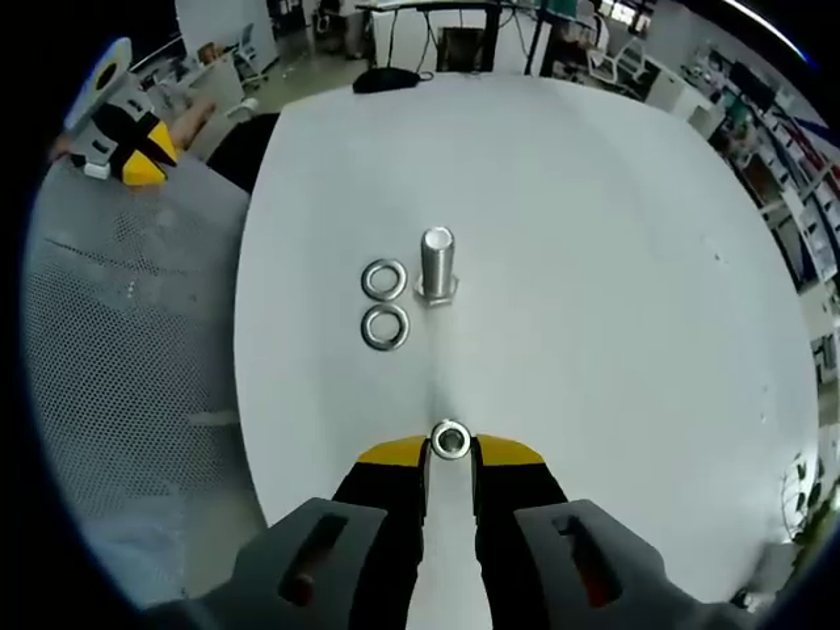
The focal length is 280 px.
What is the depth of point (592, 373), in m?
0.188
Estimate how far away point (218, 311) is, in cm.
21.3
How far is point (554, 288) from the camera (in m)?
0.213
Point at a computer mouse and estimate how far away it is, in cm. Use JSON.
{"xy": [398, 78], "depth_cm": 32.8}
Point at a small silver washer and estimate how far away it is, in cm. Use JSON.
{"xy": [386, 263], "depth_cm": 21.5}
